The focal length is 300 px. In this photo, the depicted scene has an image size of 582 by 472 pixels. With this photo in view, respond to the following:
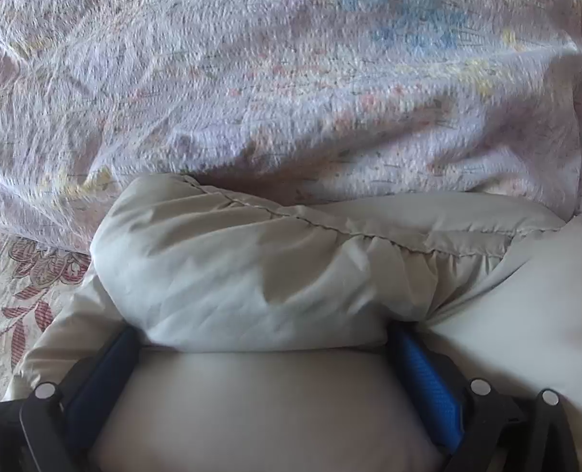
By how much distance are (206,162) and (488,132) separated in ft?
0.42

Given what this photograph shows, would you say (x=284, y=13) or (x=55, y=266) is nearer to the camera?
(x=284, y=13)

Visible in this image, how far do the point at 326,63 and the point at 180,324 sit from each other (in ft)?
0.40

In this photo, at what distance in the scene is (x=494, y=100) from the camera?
0.307 ft

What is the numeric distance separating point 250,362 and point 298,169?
8.1 cm

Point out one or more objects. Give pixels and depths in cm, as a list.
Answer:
- crumpled lilac floral duvet [265,77]: 12.2 cm

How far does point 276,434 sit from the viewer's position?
6.8cm

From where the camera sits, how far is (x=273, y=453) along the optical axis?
63 mm

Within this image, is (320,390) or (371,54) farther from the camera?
(371,54)

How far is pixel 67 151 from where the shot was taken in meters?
0.13

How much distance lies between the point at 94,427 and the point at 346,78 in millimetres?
158

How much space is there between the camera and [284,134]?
0.12 meters

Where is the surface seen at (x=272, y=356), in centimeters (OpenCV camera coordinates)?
(-0.5, 4.0, 9.1)

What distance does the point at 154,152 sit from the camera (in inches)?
5.02

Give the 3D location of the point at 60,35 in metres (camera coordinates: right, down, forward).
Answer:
(-0.161, -0.151, 0.124)

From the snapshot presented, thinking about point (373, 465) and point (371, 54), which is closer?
point (373, 465)

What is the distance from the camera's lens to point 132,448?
0.191 ft

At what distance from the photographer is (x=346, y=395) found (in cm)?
8.3
